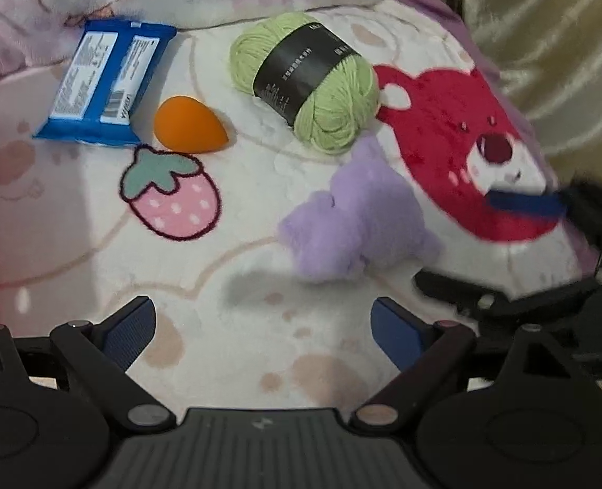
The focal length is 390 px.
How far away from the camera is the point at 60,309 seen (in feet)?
0.699

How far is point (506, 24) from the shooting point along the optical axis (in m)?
0.623

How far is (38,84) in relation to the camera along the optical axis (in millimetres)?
254

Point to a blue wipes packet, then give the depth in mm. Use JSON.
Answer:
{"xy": [106, 84], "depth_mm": 247}

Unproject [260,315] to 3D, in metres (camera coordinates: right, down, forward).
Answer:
(-0.025, 0.045, 0.247)

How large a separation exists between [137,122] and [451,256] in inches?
10.48

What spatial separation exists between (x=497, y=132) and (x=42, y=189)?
1.361 ft

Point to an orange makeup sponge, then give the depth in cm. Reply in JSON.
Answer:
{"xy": [189, 123], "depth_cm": 25.0}

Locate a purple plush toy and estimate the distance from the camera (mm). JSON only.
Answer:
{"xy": [352, 217], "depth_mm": 256}

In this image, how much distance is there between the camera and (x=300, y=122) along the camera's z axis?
0.273 meters

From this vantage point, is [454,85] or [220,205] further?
[454,85]

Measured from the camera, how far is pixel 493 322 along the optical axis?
159 mm

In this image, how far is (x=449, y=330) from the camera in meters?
0.097

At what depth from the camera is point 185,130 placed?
252 mm

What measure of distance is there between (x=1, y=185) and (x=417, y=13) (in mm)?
452

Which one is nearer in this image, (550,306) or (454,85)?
(550,306)

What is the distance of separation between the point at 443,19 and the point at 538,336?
437 millimetres

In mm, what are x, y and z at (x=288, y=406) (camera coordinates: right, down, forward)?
(-6, 99, 225)

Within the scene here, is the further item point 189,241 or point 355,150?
point 355,150

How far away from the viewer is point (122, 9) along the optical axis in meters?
0.260
